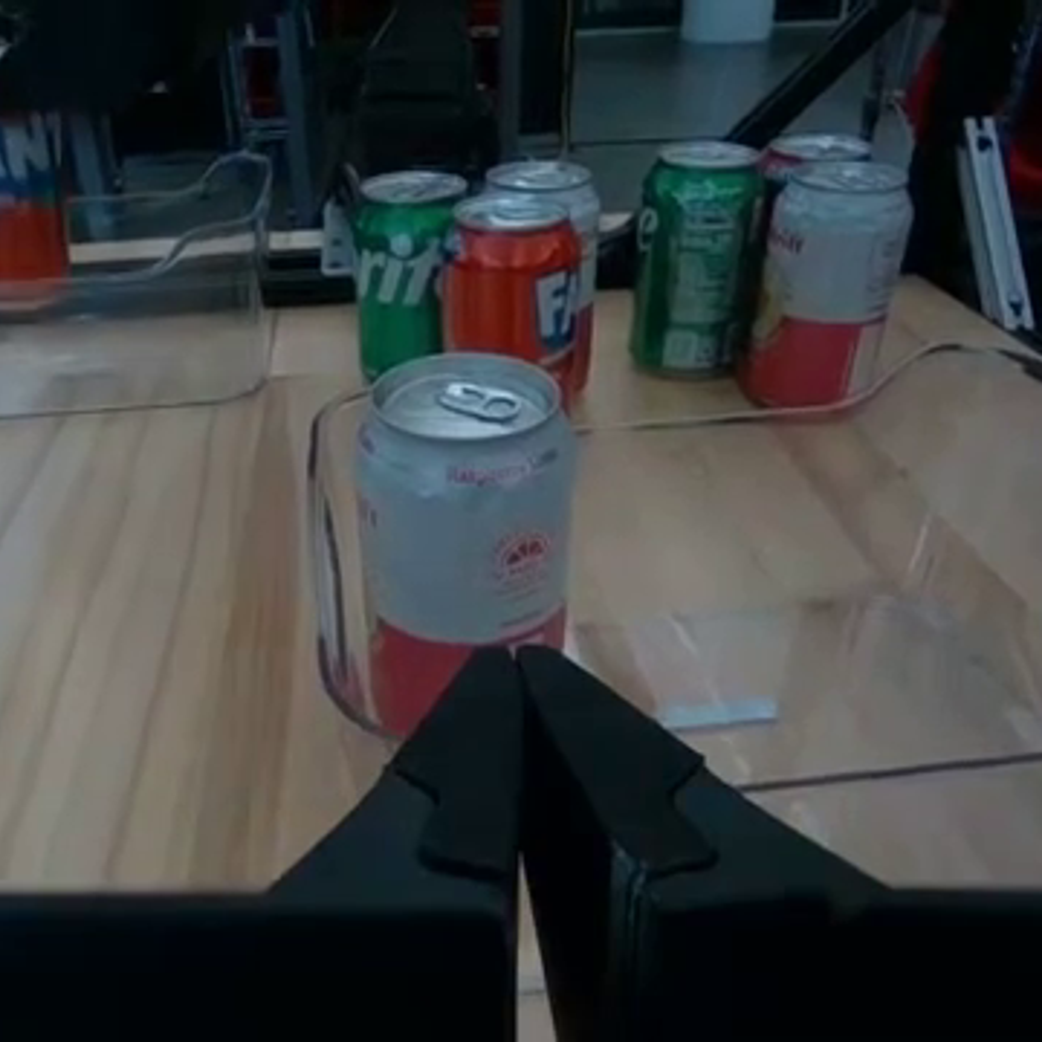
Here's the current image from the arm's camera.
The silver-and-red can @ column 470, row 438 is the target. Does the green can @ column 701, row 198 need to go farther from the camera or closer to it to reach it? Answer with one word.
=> closer
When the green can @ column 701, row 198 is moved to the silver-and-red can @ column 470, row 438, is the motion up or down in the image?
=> down
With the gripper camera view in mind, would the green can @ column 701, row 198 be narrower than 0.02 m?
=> no
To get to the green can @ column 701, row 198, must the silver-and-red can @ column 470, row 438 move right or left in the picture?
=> right
